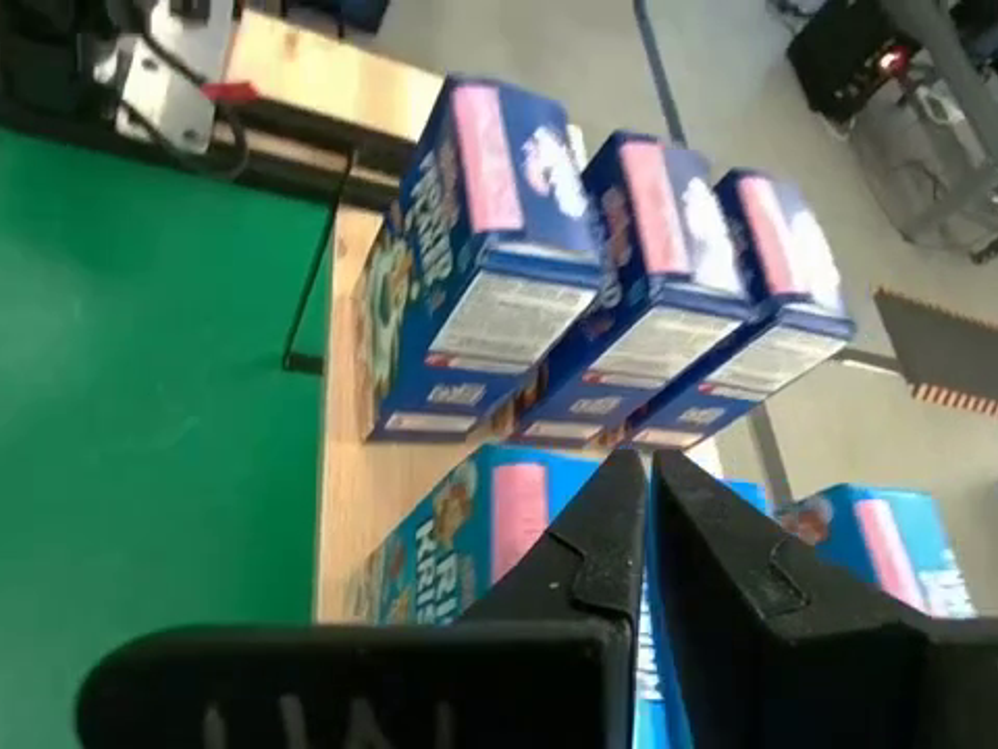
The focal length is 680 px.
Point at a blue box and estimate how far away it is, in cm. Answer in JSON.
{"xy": [674, 302], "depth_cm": 20.9}
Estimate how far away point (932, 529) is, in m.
0.21
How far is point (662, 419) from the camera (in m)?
0.29
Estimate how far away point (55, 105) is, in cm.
39.0
